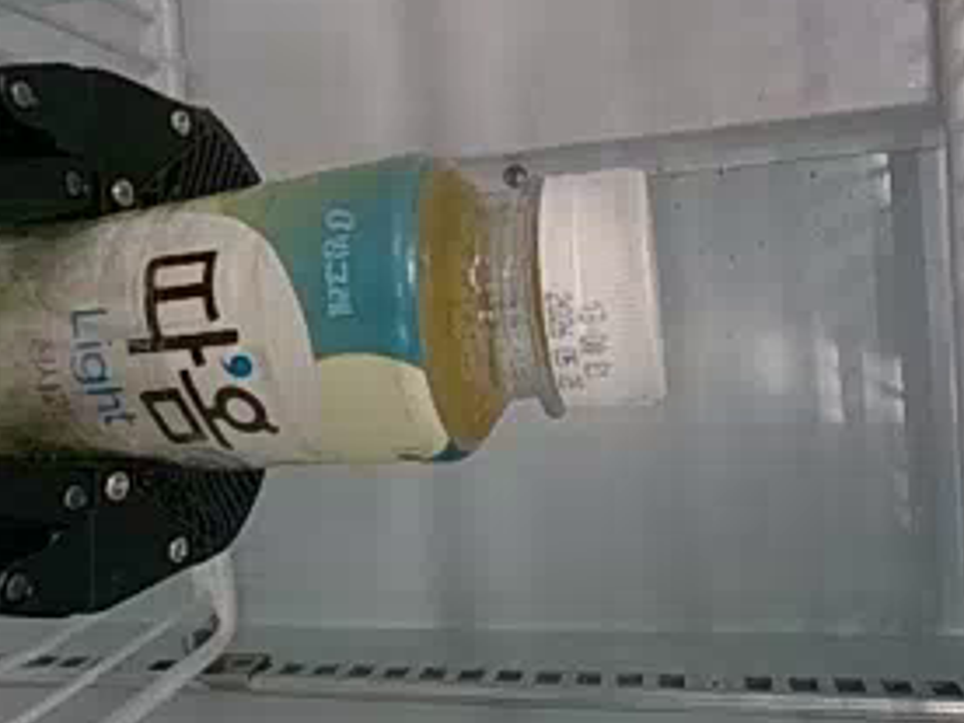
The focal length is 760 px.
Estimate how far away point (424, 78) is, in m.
0.282
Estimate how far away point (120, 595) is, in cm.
13.0
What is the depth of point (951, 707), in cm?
22.7
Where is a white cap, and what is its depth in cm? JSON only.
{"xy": [602, 291], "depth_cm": 11.1}
